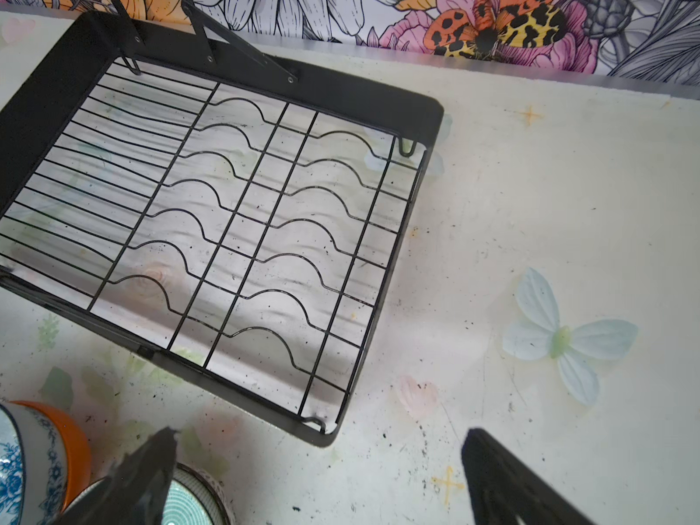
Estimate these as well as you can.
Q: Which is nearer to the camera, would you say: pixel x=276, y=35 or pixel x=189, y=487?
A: pixel x=189, y=487
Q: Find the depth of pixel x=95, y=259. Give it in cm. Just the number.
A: 28
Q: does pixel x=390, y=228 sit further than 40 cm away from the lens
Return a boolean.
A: false
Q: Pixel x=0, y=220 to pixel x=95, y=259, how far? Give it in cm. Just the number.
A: 11
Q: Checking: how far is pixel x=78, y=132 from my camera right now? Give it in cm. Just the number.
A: 32
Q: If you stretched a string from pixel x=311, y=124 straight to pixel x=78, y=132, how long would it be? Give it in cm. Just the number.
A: 28
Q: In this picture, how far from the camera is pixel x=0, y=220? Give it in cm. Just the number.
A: 28
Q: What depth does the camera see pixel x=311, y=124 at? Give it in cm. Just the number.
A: 32
